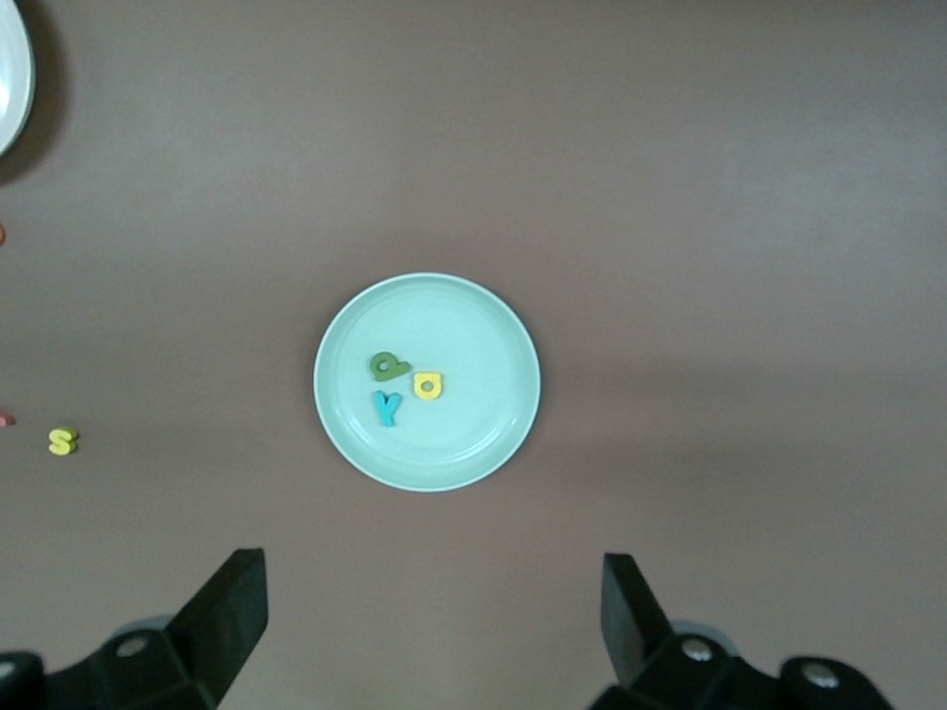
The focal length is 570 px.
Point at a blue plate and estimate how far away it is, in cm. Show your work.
Pixel: (441, 324)
Edge pixels: (314, 383), (539, 383)
Size in the image = 539 - 314 = 225 px
Actual size: about 19.8 cm
Depth = focal length * actual size / size in the image = 570 * 19.8 / 225 = 50.2 cm
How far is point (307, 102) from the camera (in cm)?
47.9
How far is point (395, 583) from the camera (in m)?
0.57
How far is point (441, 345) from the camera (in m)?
0.52
